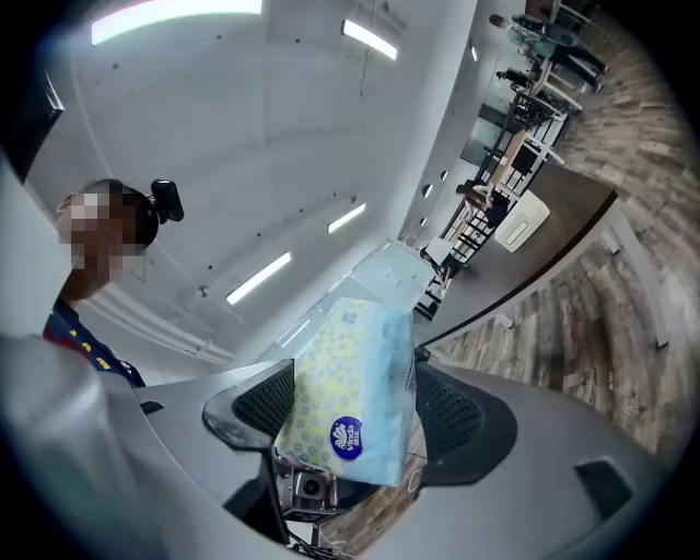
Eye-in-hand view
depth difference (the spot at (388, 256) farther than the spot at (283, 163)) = 2.25 meters
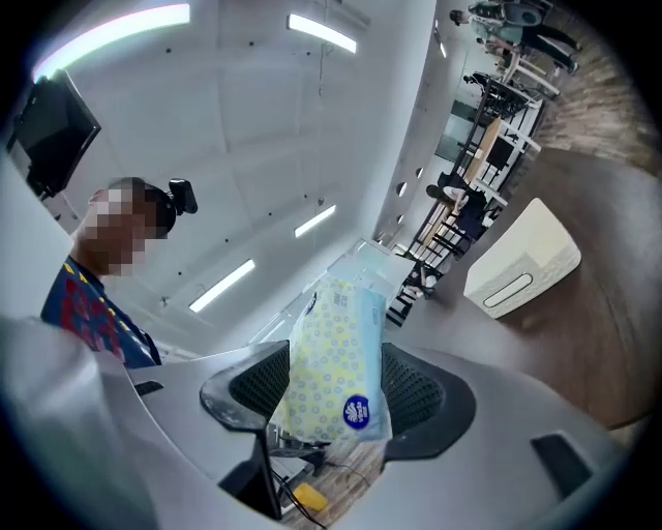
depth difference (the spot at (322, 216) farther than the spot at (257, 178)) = 0.77 meters
